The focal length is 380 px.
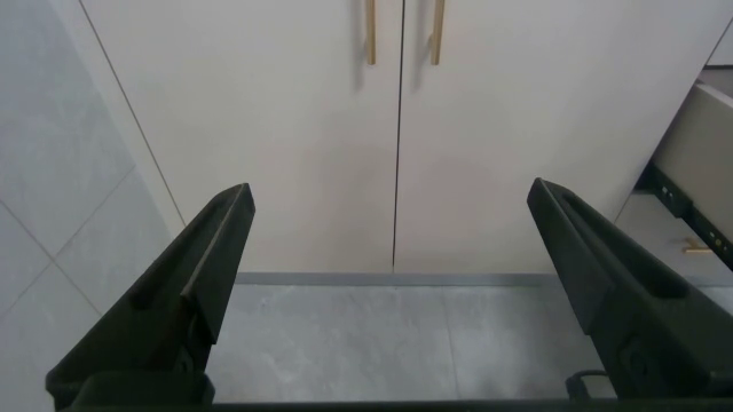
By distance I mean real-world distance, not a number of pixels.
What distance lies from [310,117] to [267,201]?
7.47 inches

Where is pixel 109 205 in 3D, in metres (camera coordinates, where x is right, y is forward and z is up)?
(-0.386, 0.558, 0.007)

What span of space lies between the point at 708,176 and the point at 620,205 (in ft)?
0.515

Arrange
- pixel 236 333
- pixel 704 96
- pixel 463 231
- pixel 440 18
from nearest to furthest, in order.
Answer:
pixel 440 18
pixel 704 96
pixel 463 231
pixel 236 333

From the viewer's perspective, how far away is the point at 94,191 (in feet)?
1.737

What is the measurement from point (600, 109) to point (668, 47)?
0.327ft

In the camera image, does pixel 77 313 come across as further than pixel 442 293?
No

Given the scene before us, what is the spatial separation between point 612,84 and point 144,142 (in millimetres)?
694

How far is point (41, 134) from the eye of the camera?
0.450 meters

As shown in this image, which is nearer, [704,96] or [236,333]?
[704,96]

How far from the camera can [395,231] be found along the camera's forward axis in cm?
71.0

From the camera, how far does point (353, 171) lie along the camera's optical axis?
2.023ft

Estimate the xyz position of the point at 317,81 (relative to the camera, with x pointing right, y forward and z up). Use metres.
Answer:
(-0.066, 0.516, 0.178)

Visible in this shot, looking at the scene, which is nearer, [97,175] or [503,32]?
[503,32]

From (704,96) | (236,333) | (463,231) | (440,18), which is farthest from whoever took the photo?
(236,333)

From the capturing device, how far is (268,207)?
0.671 meters

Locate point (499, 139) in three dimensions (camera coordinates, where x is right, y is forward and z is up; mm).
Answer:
(204, 567, 109)

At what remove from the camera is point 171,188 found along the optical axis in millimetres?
647

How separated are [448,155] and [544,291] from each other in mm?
488

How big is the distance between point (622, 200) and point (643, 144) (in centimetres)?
11.4

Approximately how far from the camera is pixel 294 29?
47.1cm

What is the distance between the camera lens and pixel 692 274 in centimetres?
79.3

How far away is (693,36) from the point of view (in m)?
0.460
